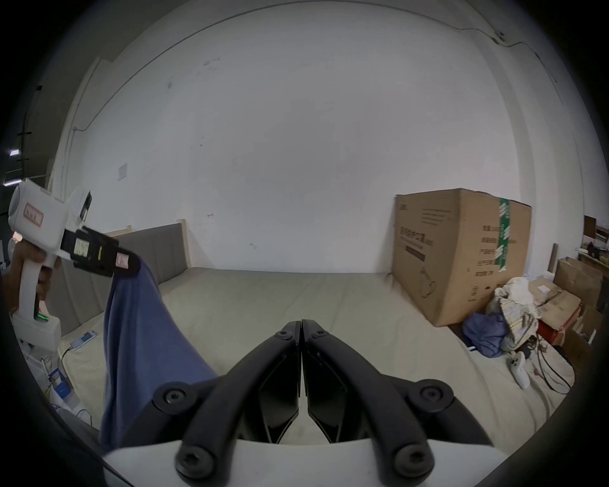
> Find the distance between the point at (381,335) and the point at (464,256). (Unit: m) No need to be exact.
about 0.39m
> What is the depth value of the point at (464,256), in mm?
about 443mm
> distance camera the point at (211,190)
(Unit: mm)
about 1140mm
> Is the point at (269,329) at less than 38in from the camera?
yep
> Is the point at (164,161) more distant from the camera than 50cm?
yep
